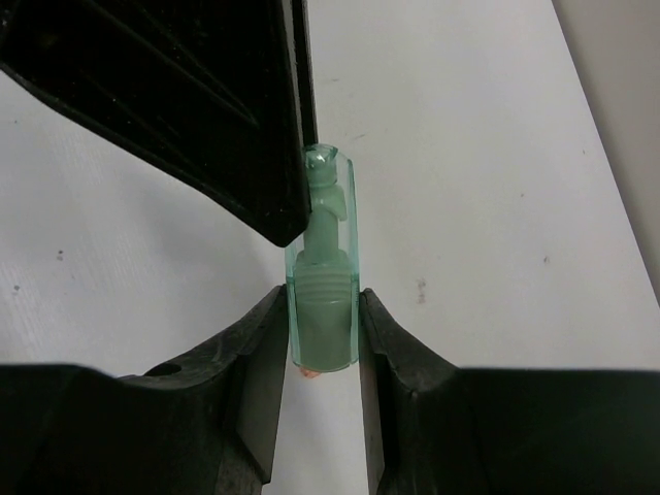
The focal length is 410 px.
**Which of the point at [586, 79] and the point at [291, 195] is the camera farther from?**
point at [586, 79]

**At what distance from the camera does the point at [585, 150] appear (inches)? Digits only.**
20.0

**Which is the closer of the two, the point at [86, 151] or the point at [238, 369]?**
point at [238, 369]

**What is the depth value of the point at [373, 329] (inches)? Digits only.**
4.0

